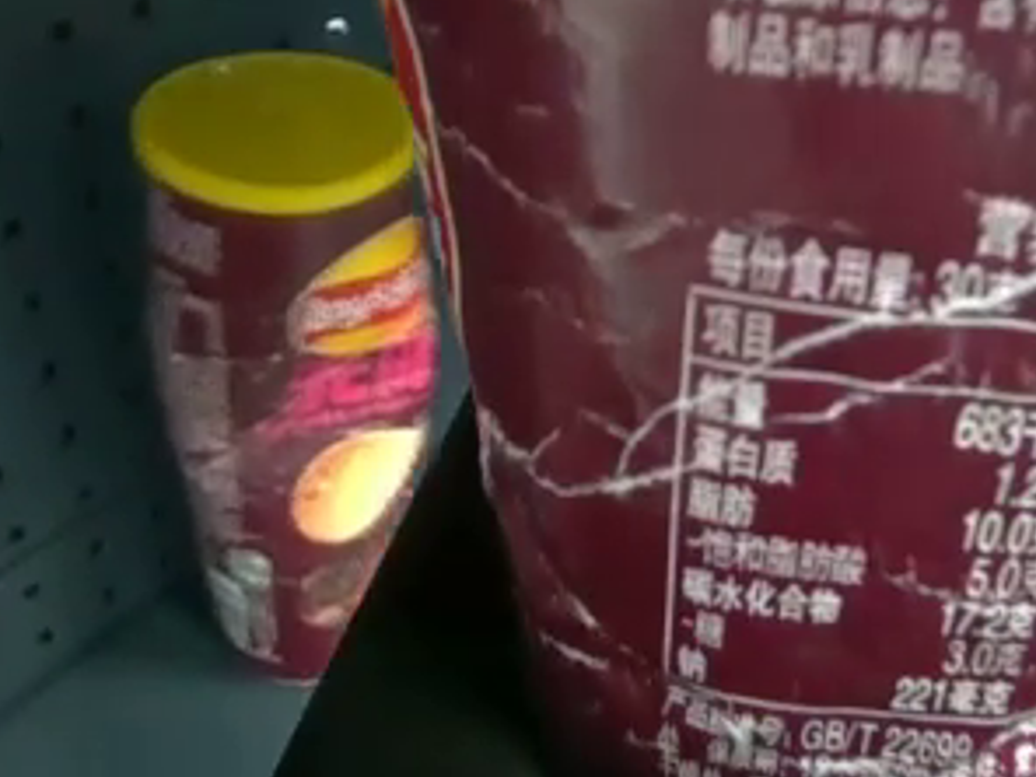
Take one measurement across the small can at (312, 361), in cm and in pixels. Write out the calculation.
Real size ≈ 8.0 cm
Edge pixels: (154, 379), (436, 347)
Size in the image = √((436 − 154)² + (379 − 347)²) = 284 px
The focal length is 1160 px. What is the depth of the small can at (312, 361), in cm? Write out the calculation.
Distance from the camera = focal length × real size ÷ size in the image = 1160 × 8.0 ÷ 284 = 32.7 cm
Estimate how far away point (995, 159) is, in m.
0.047
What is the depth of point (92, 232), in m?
0.341
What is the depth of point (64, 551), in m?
0.376
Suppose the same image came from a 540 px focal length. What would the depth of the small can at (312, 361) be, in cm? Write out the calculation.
Distance from the camera = focal length × real size ÷ size in the image = 540 × 8.0 ÷ 284 = 15.2 cm
